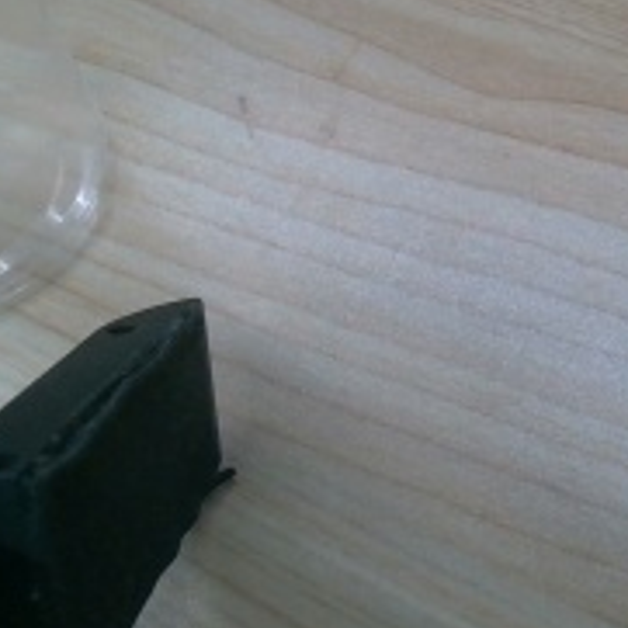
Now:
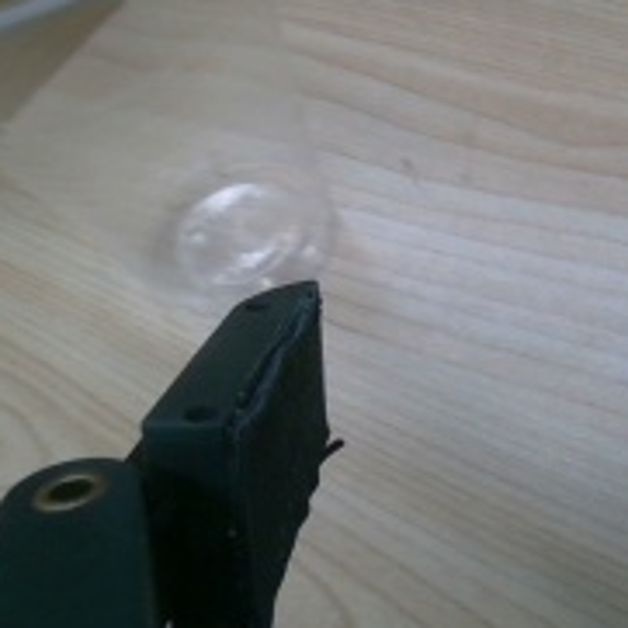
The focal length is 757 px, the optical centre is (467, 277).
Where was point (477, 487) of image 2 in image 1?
out of view
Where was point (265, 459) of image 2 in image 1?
on the gripper
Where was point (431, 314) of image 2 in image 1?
[246, 343]
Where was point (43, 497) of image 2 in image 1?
on the gripper
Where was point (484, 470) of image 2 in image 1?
[296, 625]
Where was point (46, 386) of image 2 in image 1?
out of view
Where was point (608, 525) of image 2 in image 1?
out of view
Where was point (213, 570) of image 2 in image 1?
on the gripper
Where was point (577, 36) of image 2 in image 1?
out of view
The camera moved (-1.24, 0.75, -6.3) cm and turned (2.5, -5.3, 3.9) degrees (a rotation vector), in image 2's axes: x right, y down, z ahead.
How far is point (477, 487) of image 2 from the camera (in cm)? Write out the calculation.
Same point in image 1: out of view, so can't triangulate
Depth ≈ 15.1 cm
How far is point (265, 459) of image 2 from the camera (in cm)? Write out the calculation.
Same point in image 1: it moves with the camera, so can't triangulate
Depth ≈ 7.5 cm
